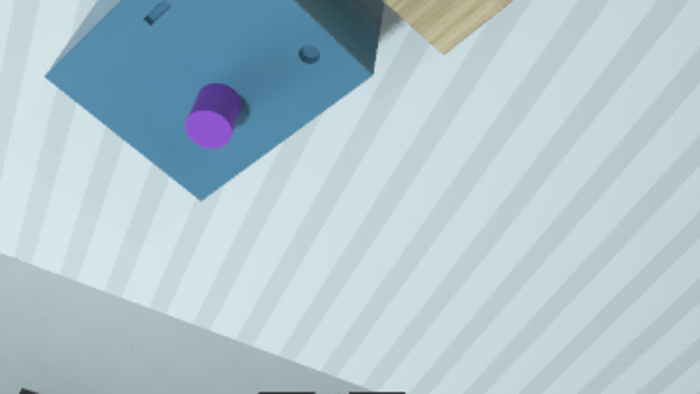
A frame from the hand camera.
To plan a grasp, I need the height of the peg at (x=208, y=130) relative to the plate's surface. about 2 cm
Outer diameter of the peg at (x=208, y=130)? about 2 cm
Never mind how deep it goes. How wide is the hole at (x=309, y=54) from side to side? about 1 cm
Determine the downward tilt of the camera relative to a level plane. about 48°
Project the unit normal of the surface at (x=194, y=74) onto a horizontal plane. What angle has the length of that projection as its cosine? about 90°
